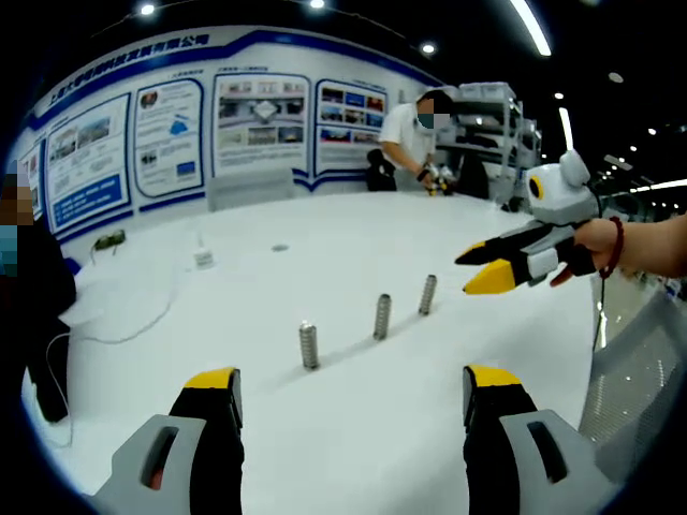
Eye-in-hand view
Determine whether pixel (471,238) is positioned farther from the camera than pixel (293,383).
yes
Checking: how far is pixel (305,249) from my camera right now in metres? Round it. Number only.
0.5
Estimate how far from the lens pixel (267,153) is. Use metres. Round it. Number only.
1.9
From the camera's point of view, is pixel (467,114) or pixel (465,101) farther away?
pixel (467,114)
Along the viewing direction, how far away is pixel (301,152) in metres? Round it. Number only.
2.1
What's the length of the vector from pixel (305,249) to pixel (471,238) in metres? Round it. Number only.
0.5
